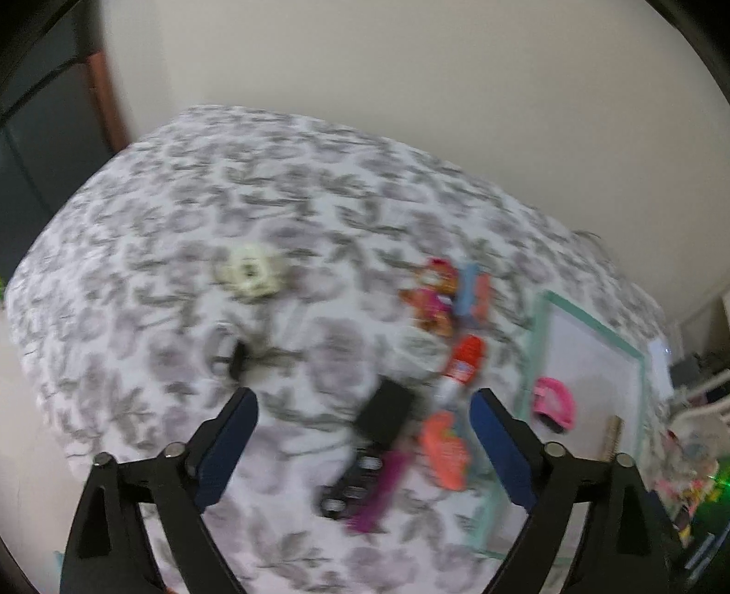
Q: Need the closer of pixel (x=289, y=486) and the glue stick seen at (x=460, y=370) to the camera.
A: Of the two, pixel (x=289, y=486) and the glue stick seen at (x=460, y=370), the one nearest the camera is pixel (x=289, y=486).
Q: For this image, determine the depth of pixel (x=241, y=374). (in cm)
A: The z-distance from the camera to pixel (x=241, y=374) is 23 cm.
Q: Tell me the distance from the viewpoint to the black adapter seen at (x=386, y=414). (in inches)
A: The black adapter seen at (x=386, y=414) appears at a camera distance of 8 in.
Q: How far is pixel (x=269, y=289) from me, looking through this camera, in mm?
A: The depth of pixel (x=269, y=289) is 281 mm.
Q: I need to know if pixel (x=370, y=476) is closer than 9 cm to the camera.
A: No
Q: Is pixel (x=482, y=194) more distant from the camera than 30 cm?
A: Yes
